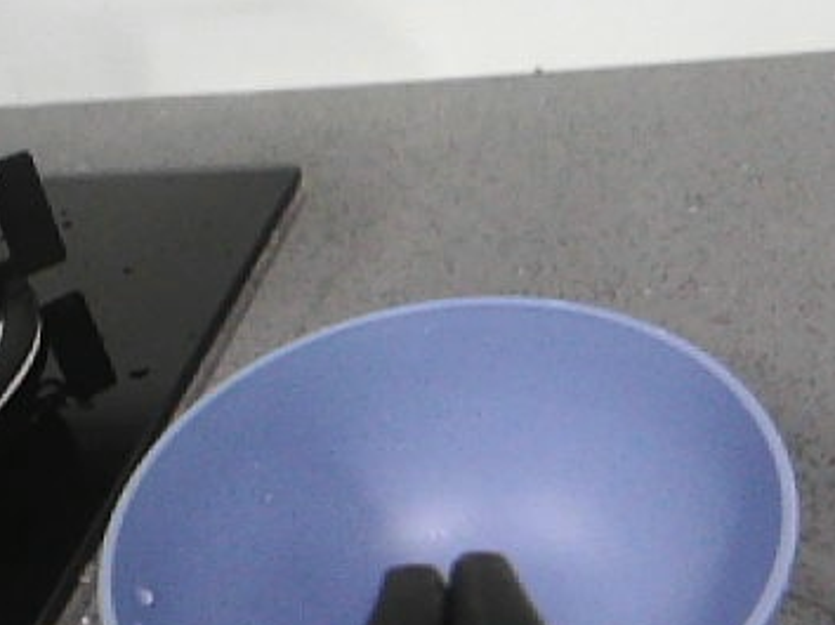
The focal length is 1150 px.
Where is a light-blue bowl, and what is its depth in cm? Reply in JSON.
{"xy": [562, 437], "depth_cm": 31.2}
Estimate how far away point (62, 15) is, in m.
0.64
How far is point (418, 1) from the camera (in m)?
0.60
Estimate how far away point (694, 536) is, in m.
0.27
